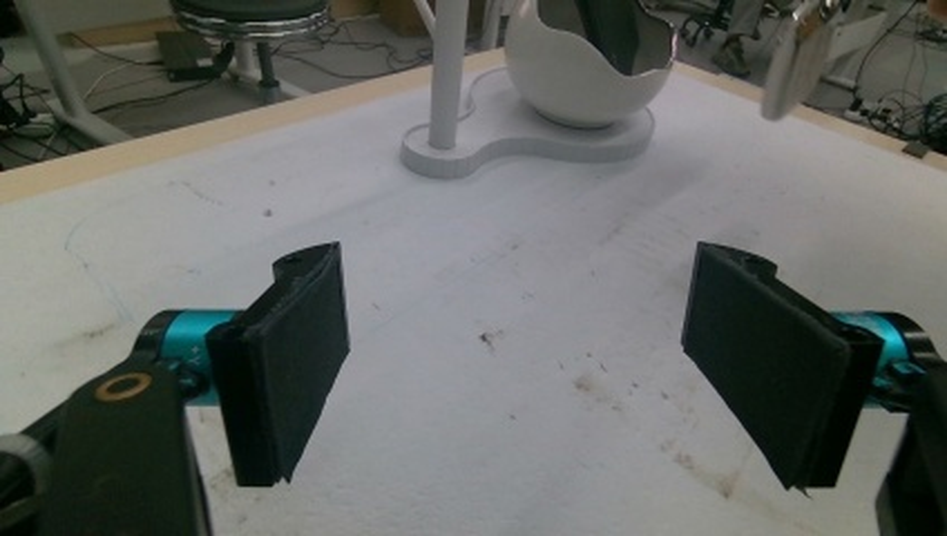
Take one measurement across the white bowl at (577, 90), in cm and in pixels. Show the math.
True span ~ 13.2 cm
Opposite edges: (508, 63), (671, 63)
Span in the image = 671 - 508 = 163 px
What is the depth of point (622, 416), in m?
0.213
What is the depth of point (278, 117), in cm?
39.2
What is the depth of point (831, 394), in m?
0.068
